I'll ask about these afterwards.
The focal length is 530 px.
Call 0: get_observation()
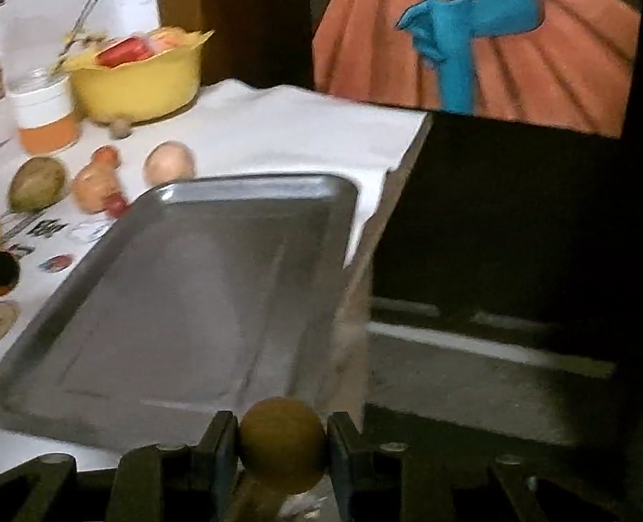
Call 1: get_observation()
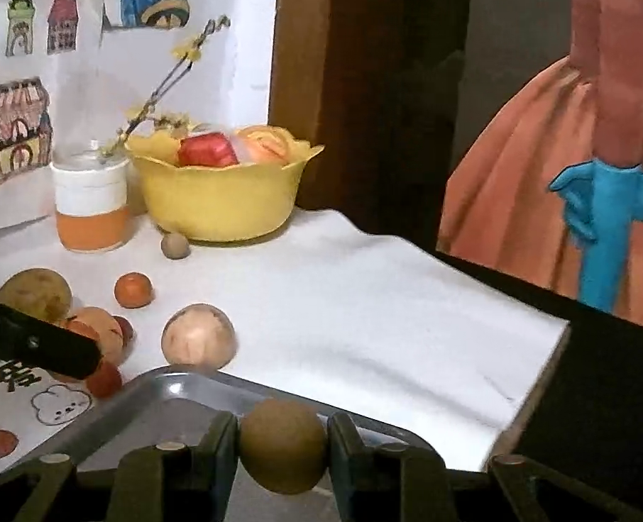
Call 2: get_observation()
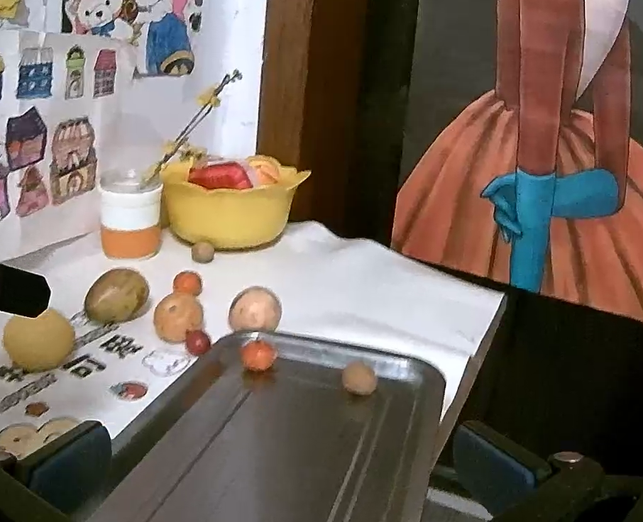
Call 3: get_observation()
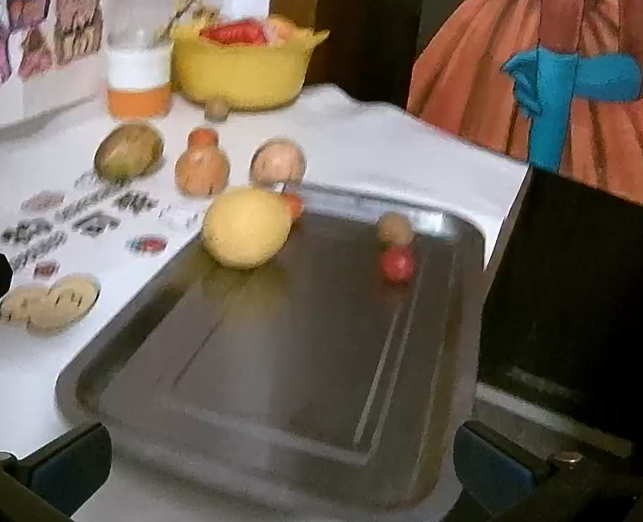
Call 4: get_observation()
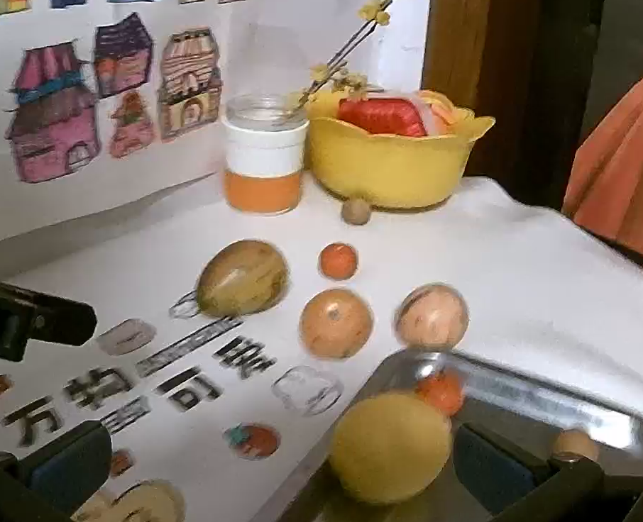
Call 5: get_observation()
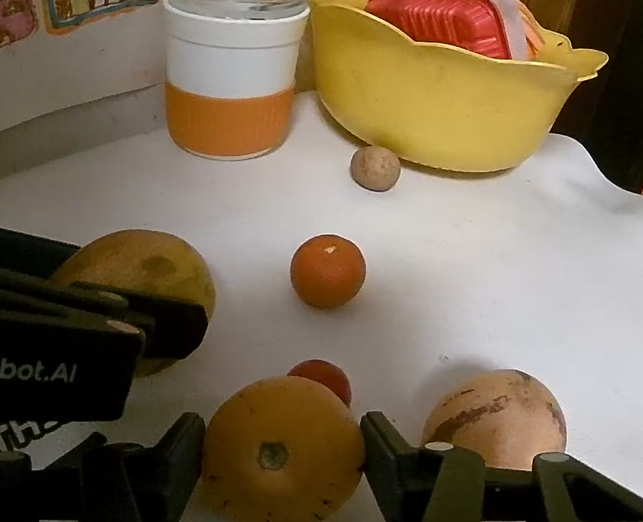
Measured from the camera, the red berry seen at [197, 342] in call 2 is 46.2 cm away.
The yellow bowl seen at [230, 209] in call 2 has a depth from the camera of 66.4 cm.
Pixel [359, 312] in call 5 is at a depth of 23.6 cm.
